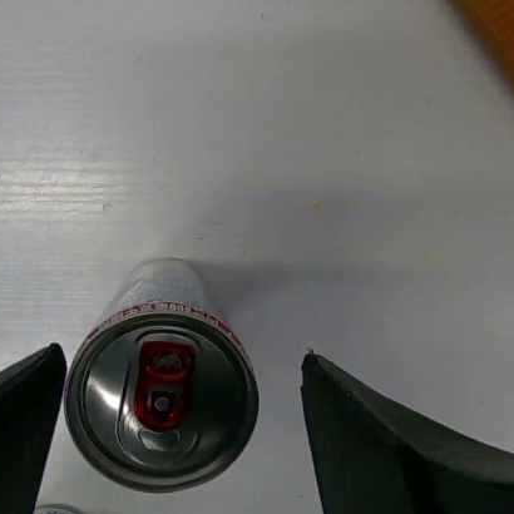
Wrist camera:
Question: How wide is the can at x=162, y=398 from the gripper's point of view in cm?
Answer: 5.1

